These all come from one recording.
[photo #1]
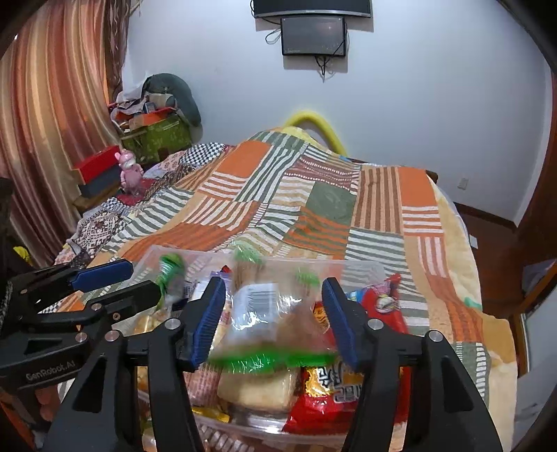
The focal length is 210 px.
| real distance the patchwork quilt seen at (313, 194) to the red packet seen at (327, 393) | 42.9 cm. |
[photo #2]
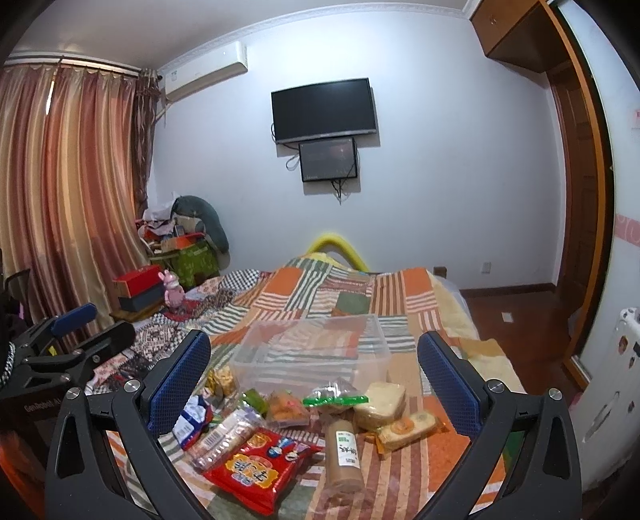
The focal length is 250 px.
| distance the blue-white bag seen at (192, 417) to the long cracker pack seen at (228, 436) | 7.6 cm. |
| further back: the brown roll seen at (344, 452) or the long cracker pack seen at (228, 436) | The long cracker pack. |
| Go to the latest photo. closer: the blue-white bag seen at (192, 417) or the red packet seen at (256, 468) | The red packet. |
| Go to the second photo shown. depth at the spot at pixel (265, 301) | 89.3 cm. |
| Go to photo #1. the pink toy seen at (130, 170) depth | 86.2 cm. |
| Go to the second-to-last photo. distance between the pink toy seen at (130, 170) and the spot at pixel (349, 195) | 97.9 cm. |
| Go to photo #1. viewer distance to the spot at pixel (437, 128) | 100.4 cm. |
